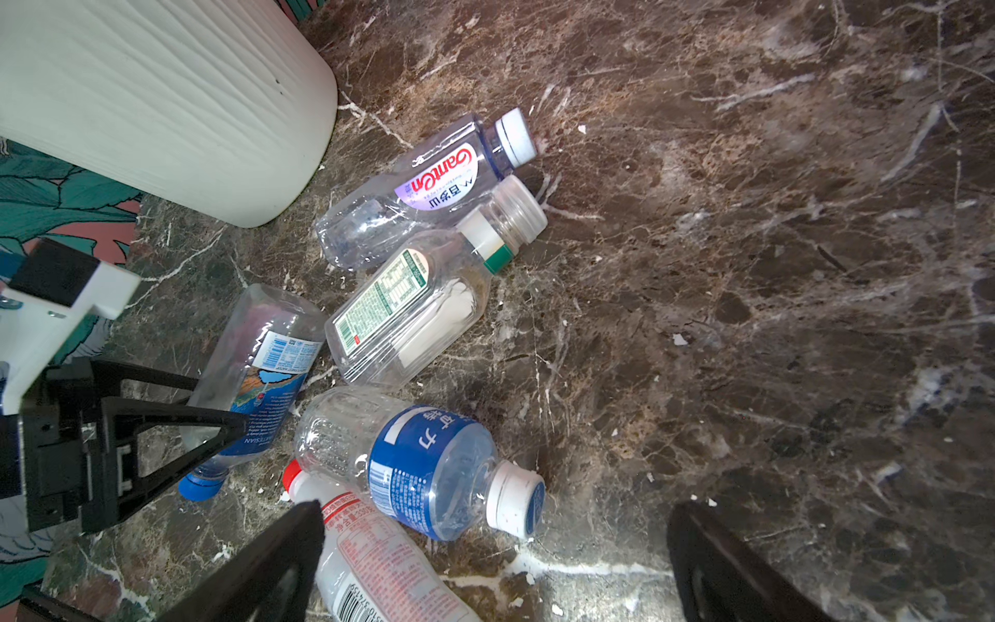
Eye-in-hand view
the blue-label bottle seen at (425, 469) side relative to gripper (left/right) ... left
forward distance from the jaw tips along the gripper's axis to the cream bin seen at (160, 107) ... 0.26 m
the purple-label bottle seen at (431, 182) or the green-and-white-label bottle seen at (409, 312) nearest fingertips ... the green-and-white-label bottle
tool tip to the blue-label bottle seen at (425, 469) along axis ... 0.07 m
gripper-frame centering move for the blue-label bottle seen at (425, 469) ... left by 0.03 m, then down by 0.06 m
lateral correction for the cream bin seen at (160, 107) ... left by 0.26 m
